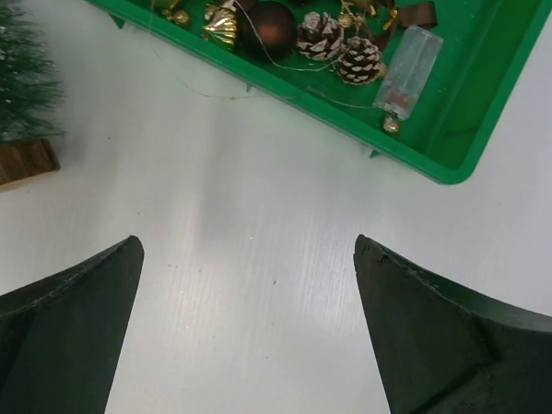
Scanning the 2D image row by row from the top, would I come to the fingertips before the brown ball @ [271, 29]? no
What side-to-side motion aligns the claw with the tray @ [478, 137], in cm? right: 17.4 centimeters
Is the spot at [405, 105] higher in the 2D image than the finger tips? yes
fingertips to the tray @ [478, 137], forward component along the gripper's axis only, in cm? 12.9 centimeters
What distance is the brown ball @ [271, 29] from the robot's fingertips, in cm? 20.6 centimeters
